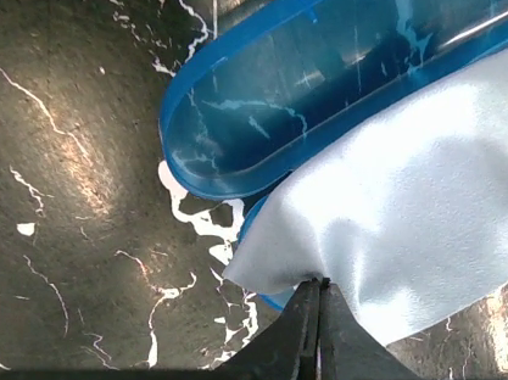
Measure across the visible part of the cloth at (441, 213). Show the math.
Real span ≈ 7.1 cm
Edge pixels: (382, 112), (488, 292)
Span in pixels = √((488 - 382)² + (292 - 112)²) = 209 px
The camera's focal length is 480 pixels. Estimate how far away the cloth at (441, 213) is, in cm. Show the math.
Depth = focal length · real span / span in pixels = 480 · 7.1 / 209 = 16.3 cm
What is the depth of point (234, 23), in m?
0.16
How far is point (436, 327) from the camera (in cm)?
24.9
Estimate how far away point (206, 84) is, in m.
0.16
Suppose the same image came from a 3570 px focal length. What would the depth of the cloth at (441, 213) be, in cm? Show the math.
Depth = focal length · real span / span in pixels = 3570 · 7.1 / 209 = 121.3 cm
